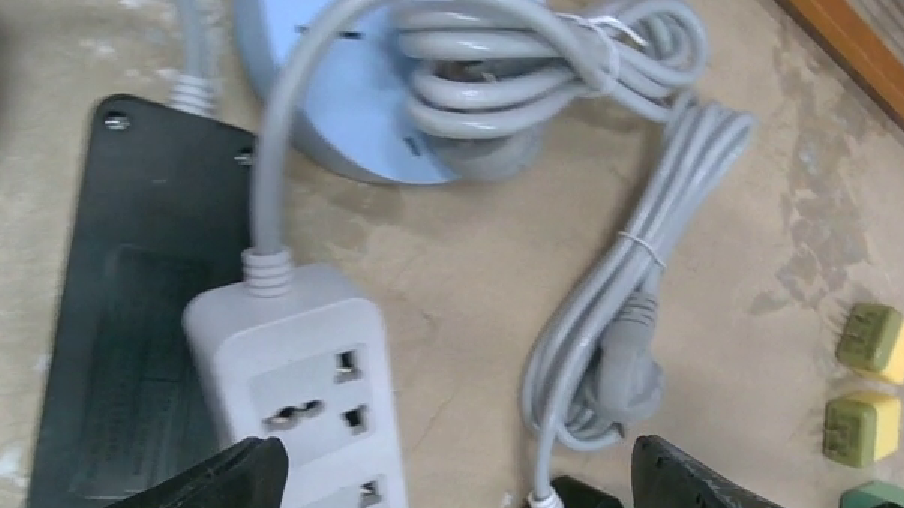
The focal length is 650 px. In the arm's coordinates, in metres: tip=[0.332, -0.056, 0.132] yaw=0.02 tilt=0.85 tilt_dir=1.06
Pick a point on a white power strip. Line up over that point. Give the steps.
White power strip: at (287, 349)
Going straight down, the gripper lands at: (368, 402)
Gap right in the image ≈ -0.026 m
Gap up in the image ≈ 0.019 m
Image right, in the arm's axes = (cos(yaw), sin(yaw)) = (cos(0.02), sin(0.02)) = (1.000, 0.020)
Image up, in the arm's axes = (-sin(yaw), cos(yaw)) = (-0.020, 1.000)
Move = gap right × image right + gap up × image up = -0.026 × (1.000, 0.020) + 0.019 × (-0.020, 1.000) = (-0.026, 0.018) m
Target = tip + move = (0.332, -0.056) + (-0.026, 0.018) = (0.306, -0.038) m
Distance to move = √((-0.026)² + 0.018²) = 0.032 m
Lined up before moving (within 0.02 m)? 0.032 ≥ 0.02, so no
